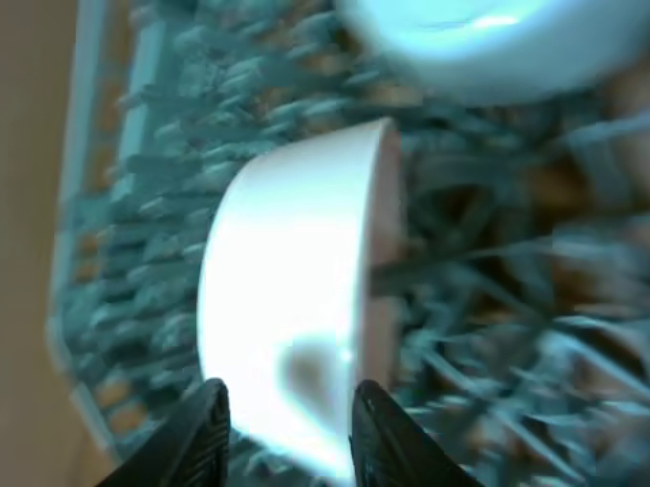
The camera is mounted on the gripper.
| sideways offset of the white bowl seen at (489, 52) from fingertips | 6.2 centimeters right. |
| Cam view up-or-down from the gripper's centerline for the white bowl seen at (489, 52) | Up. |
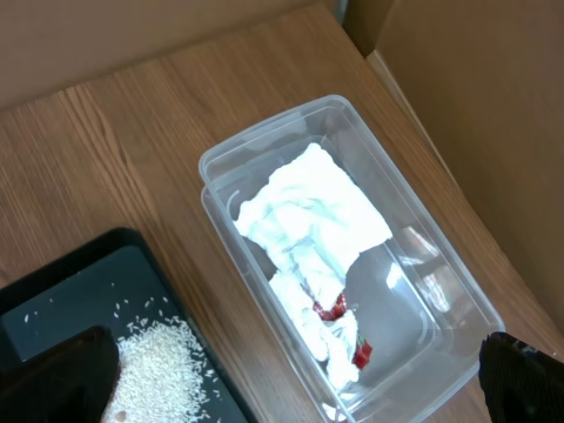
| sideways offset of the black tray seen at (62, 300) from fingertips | 24.9 centimeters left. |
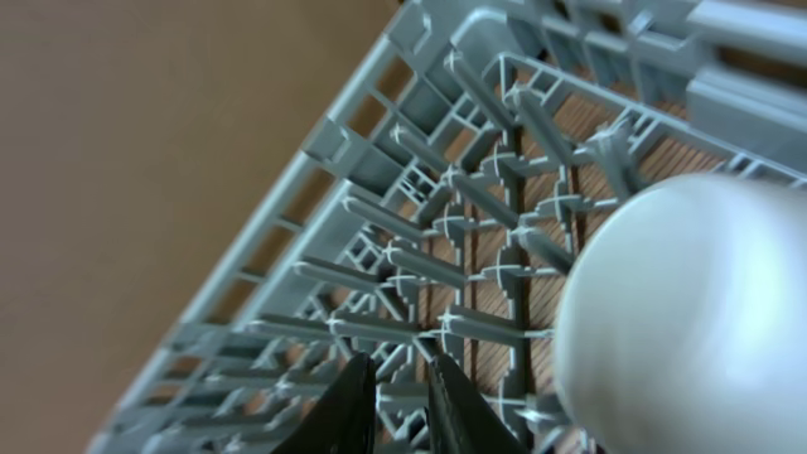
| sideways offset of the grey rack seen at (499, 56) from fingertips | 7.5 centimeters right. |
